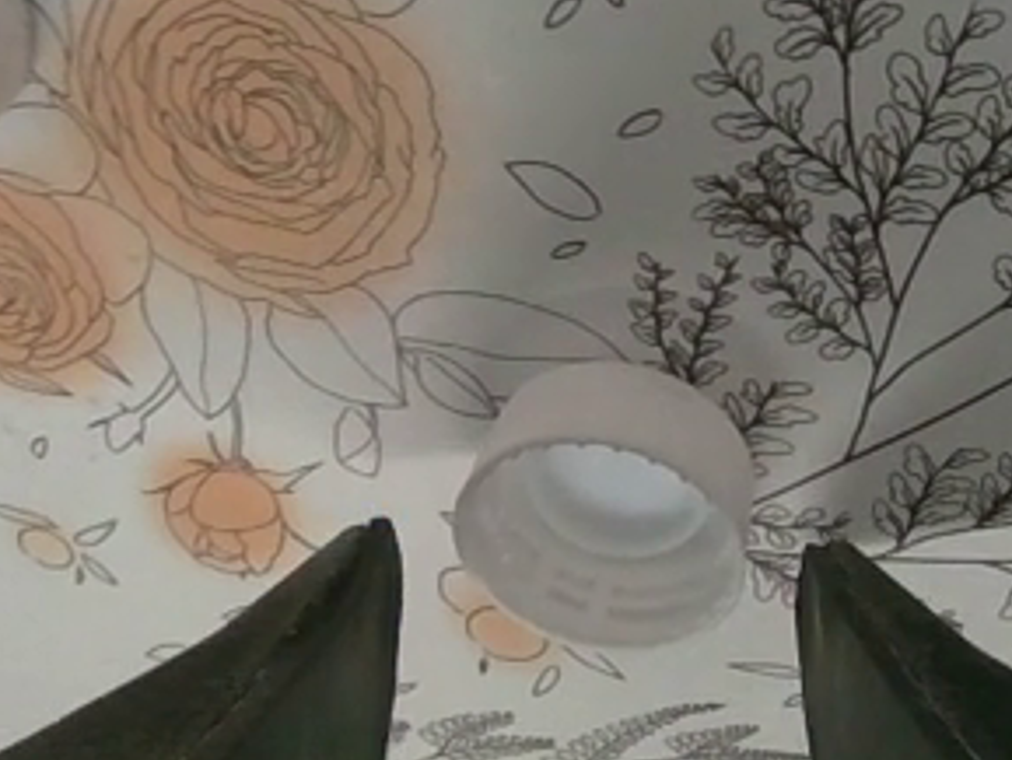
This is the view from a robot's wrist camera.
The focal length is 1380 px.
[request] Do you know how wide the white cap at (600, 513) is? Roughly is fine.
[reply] ~3 cm
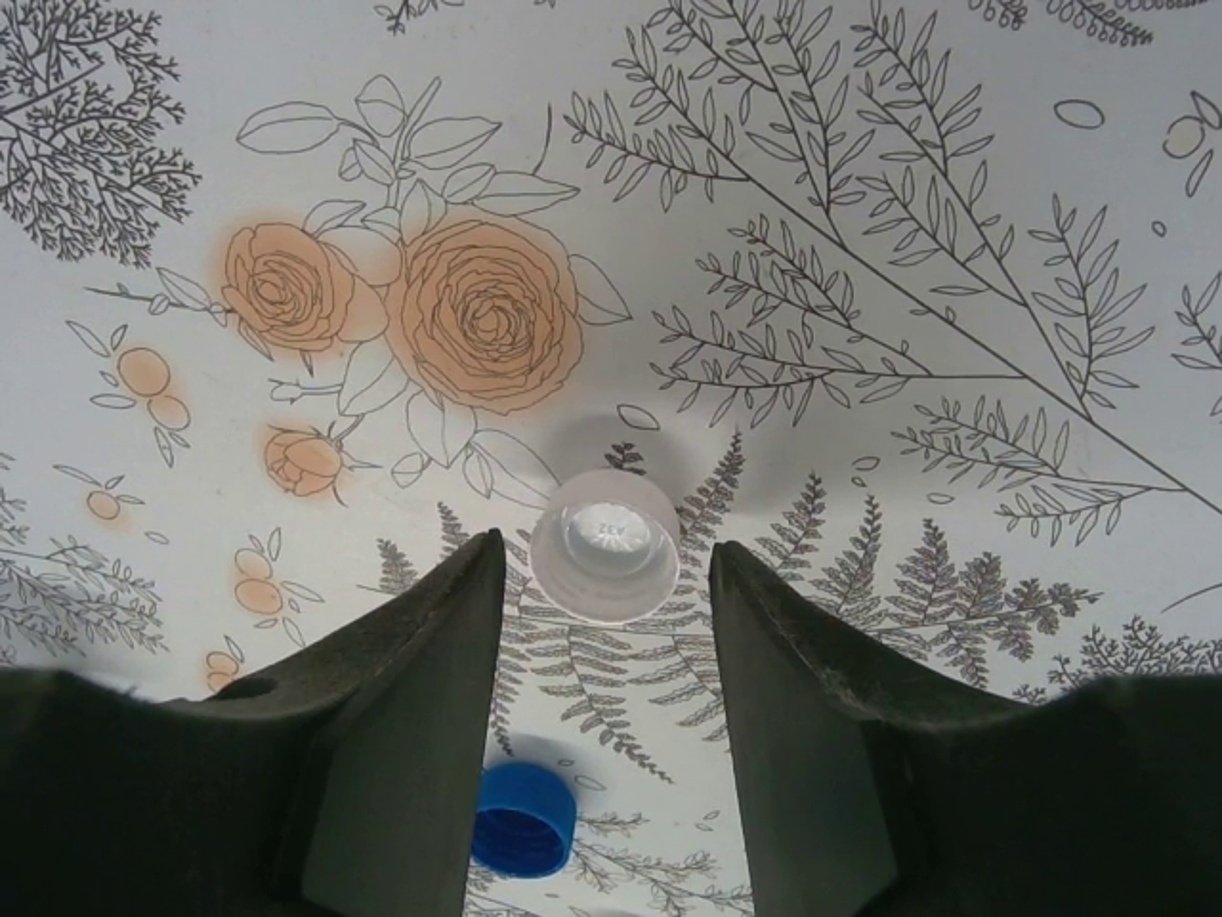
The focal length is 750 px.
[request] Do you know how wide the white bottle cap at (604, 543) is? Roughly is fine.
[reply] ~3 cm
